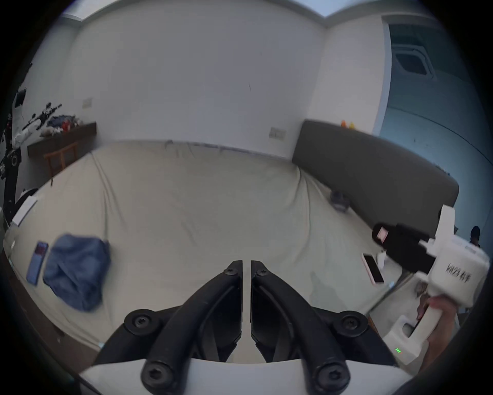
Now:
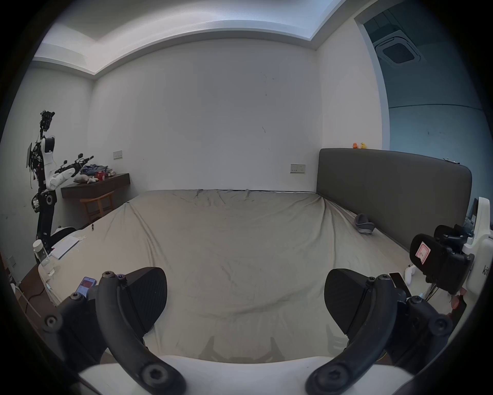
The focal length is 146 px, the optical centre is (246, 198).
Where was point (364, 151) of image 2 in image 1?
[352, 133]
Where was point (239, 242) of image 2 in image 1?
[205, 198]
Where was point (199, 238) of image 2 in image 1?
[161, 191]
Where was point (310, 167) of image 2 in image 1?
[290, 135]
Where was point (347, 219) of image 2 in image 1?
[322, 192]
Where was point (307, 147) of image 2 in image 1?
[291, 114]
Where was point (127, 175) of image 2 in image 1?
[94, 124]
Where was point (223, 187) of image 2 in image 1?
[194, 141]
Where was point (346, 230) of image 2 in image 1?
[321, 203]
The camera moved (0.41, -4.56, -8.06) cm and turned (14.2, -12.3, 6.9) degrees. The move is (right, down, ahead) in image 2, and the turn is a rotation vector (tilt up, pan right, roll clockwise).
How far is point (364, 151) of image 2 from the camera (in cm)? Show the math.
Match in image 1: (352, 133)
Lens distortion: too large to triangulate
Estimated depth ~ 79.1 cm
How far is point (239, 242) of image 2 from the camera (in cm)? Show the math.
Match in image 1: (205, 198)
Lens distortion: small
Without the rotation = (205, 198) rotated by (-14.2, 12.3, -6.9) degrees = (239, 237)
Disparity in y = 237 - 242 = -5 px, too small to triangulate
Estimated depth ~ 66.5 cm
